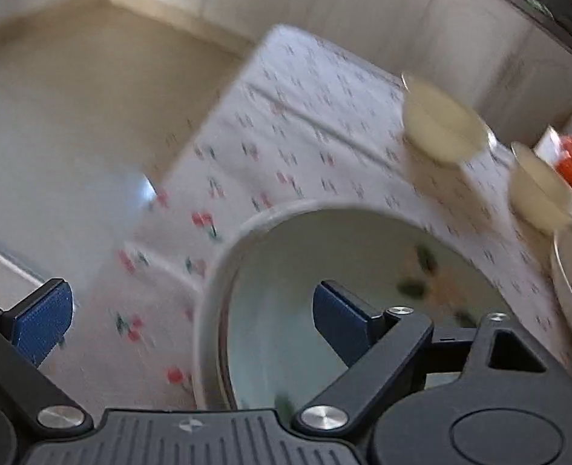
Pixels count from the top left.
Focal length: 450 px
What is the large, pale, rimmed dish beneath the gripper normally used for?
Holding or serving food
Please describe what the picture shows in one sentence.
A robotic gripper with dark fingers is positioned over a pale, rimmed dish on a table covered with a patterned cloth, with several cream-coloured containers in the background.
Give me the range from the camera to point 388,202. Use inches. Round it. Tell me briefly.
In camera coordinates, point 388,202 has a depth of 11 inches.
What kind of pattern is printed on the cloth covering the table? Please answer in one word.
Floral
What's the distance from my viewpoint to point 150,246 (inches)? Round it. Answer in a sentence.
From the look of it, point 150,246 is 7 inches from the camera.
Which is nearer to us in this shot, the point at pixel 26,109 or the cherry-print tablecloth at pixel 280,120? Answer in a sentence.
Looking at the point at pixel 26,109 and the cherry-print tablecloth at pixel 280,120, what sits nearer the lens is the cherry-print tablecloth.
